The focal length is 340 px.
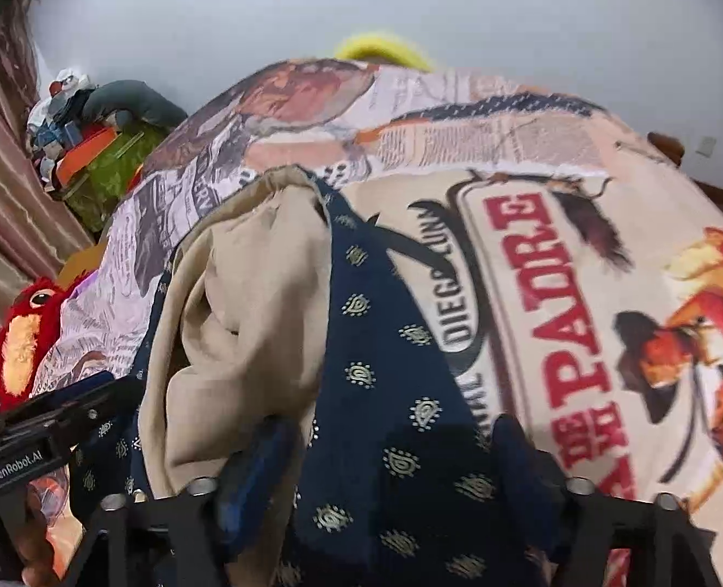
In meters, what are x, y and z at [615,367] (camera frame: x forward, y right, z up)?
(0.120, 0.118, -0.031)

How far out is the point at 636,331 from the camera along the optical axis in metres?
0.125

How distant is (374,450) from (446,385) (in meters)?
0.034

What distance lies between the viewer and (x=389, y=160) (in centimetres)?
27.9

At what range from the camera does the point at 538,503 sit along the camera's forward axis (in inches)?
2.35

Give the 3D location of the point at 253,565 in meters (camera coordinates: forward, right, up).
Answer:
(0.076, -0.037, -0.084)

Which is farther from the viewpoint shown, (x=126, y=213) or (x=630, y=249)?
(x=126, y=213)

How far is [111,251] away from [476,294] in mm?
459

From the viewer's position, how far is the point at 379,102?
1.062 ft

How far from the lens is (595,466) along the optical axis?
0.326 ft

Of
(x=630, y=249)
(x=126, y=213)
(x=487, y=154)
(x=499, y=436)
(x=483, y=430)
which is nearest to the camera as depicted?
(x=499, y=436)

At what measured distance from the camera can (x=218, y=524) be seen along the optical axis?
2.29 inches

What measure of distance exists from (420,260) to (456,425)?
0.087 metres

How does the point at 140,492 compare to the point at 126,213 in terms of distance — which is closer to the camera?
the point at 140,492

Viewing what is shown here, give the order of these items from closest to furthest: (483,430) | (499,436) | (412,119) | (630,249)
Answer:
1. (499,436)
2. (483,430)
3. (630,249)
4. (412,119)

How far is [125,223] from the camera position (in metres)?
0.371

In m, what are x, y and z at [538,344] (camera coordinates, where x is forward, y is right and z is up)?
(0.131, 0.078, -0.021)

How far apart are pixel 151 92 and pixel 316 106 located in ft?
4.134

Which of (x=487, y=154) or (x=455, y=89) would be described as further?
(x=455, y=89)

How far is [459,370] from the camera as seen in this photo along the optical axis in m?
0.131

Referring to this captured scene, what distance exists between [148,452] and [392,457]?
10.5 cm

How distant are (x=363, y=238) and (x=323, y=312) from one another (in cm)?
4.1

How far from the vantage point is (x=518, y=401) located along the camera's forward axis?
4.74 inches
